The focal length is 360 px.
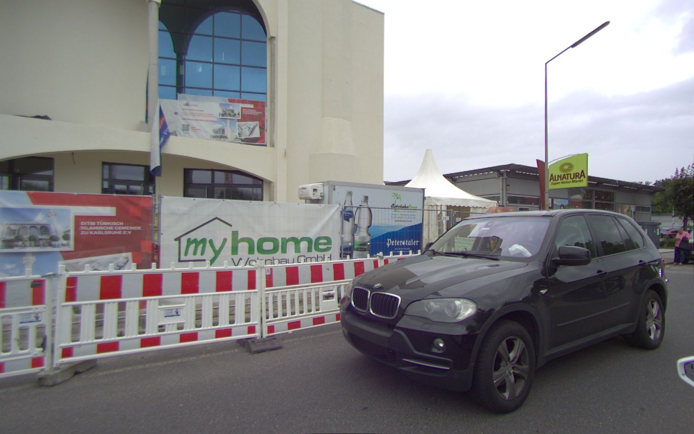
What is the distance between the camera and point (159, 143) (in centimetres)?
1217

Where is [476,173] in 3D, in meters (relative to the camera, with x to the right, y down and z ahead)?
(8.50, -3.00, 23.78)

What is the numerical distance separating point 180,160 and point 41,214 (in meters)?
9.55

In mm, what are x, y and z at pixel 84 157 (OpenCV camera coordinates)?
(-9217, -2067, 12374)

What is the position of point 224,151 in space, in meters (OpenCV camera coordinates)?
(-4.69, -2.44, 13.33)

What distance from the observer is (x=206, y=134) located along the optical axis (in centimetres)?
1428

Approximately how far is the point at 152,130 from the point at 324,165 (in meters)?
6.61

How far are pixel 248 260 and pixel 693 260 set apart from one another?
776 inches

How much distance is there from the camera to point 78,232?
5185 mm

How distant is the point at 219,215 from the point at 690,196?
1527 inches

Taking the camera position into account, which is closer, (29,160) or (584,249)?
(584,249)

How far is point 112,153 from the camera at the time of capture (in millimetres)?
12805

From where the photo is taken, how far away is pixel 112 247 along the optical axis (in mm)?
5383

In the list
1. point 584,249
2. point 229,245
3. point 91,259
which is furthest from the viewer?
point 229,245

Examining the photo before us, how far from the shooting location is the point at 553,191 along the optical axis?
2528cm

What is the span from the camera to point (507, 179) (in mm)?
22449

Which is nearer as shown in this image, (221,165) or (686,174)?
(221,165)

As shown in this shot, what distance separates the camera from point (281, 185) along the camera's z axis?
14.2 meters

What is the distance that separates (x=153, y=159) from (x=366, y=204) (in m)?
7.43

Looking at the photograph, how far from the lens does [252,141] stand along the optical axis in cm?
1464

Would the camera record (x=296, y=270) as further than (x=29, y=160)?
No

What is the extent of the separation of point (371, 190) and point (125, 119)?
9.99 metres

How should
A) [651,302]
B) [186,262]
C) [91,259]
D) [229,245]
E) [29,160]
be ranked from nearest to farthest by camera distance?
[651,302]
[91,259]
[186,262]
[229,245]
[29,160]
